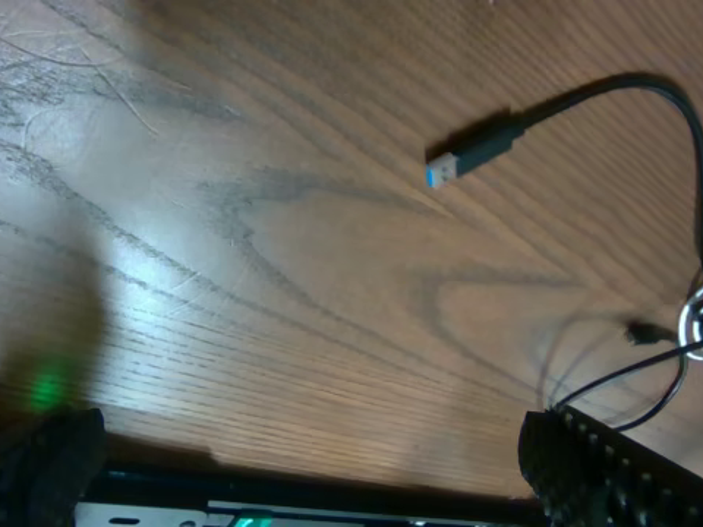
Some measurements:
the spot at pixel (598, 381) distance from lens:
353 millimeters
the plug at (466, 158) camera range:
207 millimeters
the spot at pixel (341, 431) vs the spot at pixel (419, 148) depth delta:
96 millimeters
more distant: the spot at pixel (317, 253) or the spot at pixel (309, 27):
The spot at pixel (317, 253)
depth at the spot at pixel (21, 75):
141 millimeters
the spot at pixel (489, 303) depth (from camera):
270 millimeters
